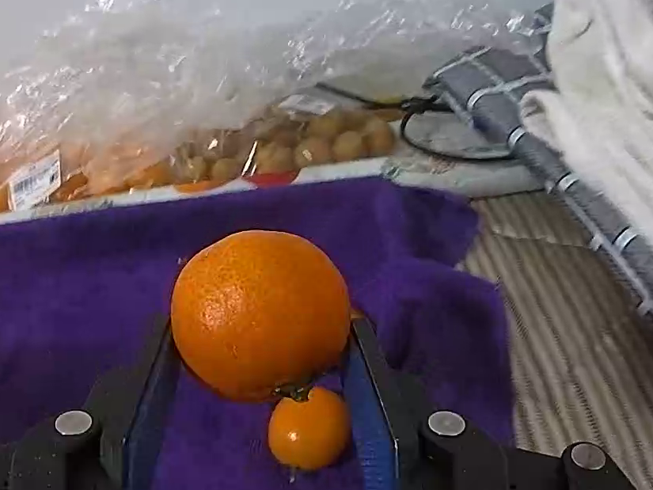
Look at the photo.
- Grasp planning: width of the large orange at (x=260, y=309)? Answer in meters. Leave out the unit.
= 0.038
- distance camera the large orange at (x=260, y=309)
Answer in meters. Leave out the unit.
= 0.095
